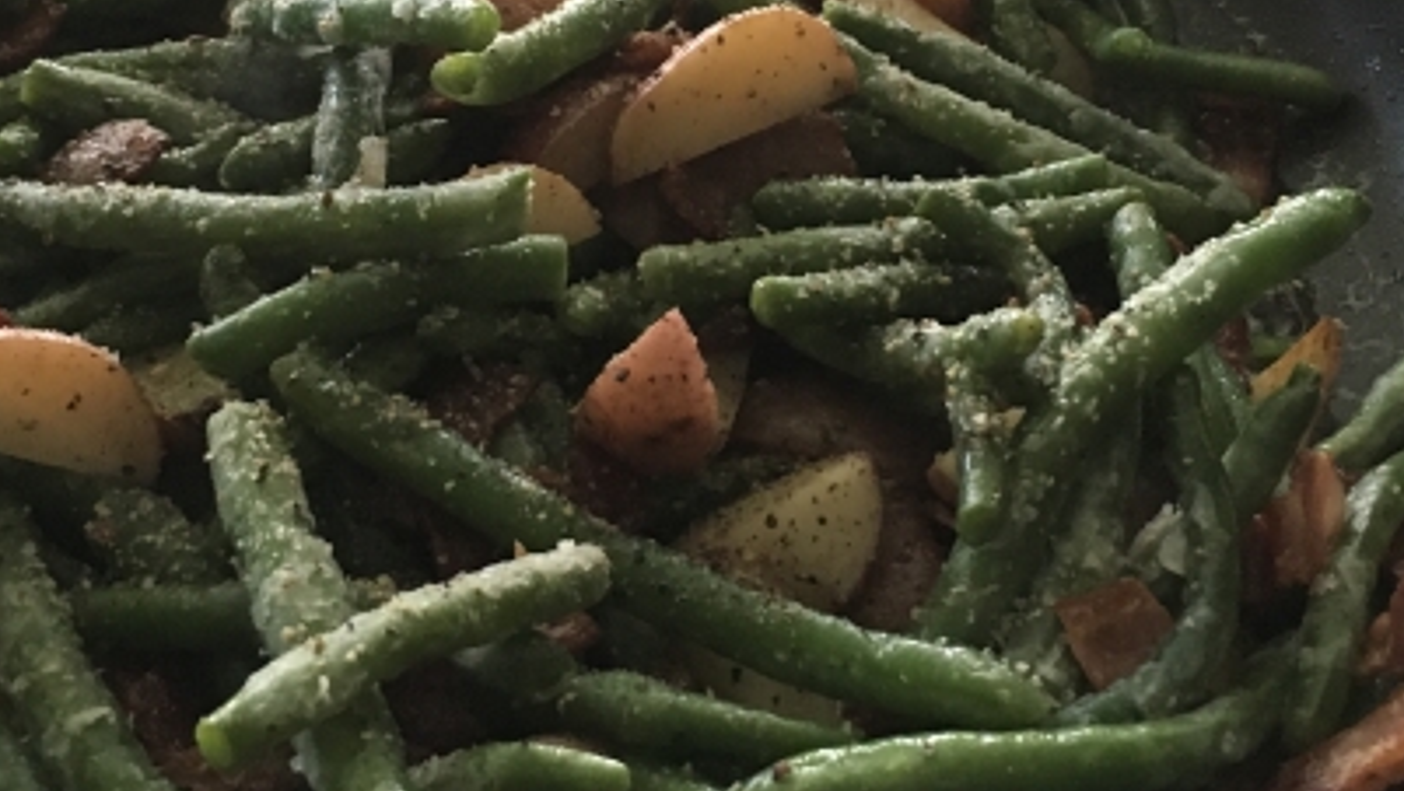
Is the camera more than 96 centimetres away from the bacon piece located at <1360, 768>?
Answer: No.
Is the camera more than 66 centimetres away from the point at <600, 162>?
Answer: No.
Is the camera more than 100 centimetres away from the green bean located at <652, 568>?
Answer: No.
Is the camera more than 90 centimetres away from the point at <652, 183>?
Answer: No.
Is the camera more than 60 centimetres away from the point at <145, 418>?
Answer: No.
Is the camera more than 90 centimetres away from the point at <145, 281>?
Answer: No.
